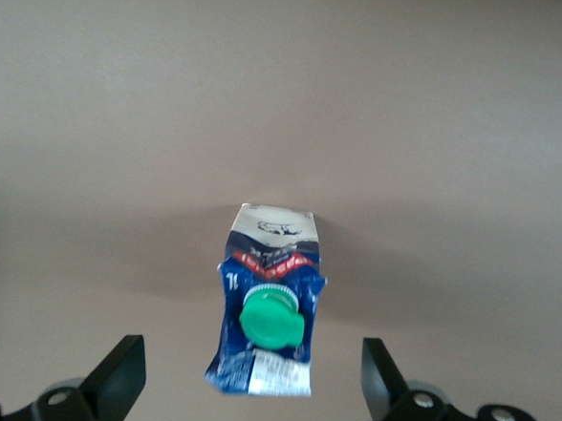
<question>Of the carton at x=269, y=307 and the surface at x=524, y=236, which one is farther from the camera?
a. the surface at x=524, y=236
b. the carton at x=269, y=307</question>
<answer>a</answer>
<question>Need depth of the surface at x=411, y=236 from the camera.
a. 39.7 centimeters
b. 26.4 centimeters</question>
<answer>a</answer>
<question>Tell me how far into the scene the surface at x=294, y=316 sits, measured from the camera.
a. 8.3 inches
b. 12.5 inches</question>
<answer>a</answer>
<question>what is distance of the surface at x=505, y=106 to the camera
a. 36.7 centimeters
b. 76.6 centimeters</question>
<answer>a</answer>
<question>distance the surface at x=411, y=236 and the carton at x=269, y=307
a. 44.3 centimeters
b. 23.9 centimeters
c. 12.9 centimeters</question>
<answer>b</answer>
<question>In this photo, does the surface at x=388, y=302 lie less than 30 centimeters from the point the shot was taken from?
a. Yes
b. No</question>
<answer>b</answer>
